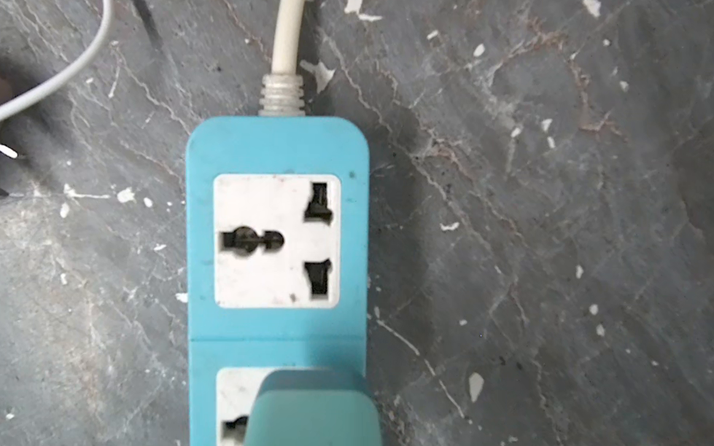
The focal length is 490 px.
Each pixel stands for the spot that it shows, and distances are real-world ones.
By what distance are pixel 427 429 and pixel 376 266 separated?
56 millimetres

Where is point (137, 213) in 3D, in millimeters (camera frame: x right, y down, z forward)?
(-72, -3, 154)

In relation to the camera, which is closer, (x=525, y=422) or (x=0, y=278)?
(x=0, y=278)

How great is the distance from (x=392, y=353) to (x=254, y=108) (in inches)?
3.49

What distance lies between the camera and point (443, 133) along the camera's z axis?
161mm

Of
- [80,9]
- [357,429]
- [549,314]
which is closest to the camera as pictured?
[357,429]

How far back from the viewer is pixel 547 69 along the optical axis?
0.531 feet

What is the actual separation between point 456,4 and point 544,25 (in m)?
0.03

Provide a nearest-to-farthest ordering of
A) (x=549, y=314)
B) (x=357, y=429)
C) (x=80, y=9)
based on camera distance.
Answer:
(x=357, y=429), (x=80, y=9), (x=549, y=314)

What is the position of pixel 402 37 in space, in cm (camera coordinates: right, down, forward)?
(1.4, -5.5, 15.6)

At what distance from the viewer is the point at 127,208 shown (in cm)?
15.4

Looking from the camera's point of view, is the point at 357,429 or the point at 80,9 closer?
the point at 357,429

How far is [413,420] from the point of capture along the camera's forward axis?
0.568 feet

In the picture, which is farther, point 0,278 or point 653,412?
point 653,412

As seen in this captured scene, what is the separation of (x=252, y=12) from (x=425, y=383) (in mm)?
128

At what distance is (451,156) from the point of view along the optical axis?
16.2 centimetres

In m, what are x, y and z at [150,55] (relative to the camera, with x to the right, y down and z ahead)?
(-0.066, -0.050, 0.148)

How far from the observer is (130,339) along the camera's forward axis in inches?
6.28

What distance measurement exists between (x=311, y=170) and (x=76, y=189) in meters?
0.08

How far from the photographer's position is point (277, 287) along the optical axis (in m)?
0.13

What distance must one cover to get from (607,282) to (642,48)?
72 mm

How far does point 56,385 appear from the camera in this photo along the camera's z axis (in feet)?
0.52

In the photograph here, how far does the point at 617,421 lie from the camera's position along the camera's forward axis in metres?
0.18
